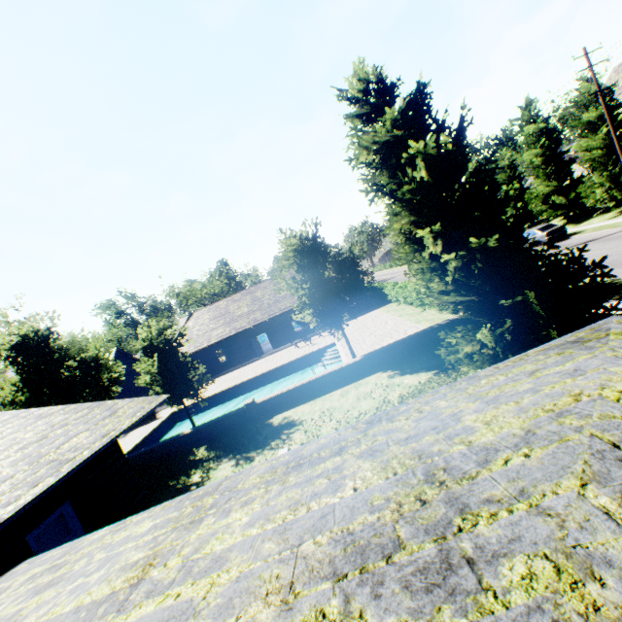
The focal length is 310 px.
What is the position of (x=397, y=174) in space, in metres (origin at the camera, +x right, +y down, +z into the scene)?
(2.65, -4.21, 9.59)

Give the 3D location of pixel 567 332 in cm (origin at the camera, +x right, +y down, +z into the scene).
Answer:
(688, 59, 835)

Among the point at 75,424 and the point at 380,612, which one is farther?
the point at 75,424

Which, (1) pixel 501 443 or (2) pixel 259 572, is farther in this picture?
(1) pixel 501 443

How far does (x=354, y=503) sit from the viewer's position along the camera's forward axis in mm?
2043

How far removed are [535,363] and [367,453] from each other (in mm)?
2020

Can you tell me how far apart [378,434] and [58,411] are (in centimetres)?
1007

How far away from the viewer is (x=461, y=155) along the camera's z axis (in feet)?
27.3

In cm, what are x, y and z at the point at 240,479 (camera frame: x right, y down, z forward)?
(-82, 196, 362)

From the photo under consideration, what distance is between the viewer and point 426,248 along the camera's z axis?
872 cm

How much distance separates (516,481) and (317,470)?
1.74m

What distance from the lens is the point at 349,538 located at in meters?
1.71

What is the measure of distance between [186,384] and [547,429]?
15.6m

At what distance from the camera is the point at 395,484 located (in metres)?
2.07

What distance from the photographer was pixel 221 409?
25328 millimetres

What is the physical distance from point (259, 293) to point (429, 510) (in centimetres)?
3724

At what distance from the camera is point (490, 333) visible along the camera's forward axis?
8.64 meters

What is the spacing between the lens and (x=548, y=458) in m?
1.67

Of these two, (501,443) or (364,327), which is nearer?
(501,443)

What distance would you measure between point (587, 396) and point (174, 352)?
1609 centimetres

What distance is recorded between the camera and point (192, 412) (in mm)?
25375

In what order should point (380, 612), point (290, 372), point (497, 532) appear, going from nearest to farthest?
point (380, 612)
point (497, 532)
point (290, 372)

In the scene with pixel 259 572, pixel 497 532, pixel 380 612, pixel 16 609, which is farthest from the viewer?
pixel 16 609
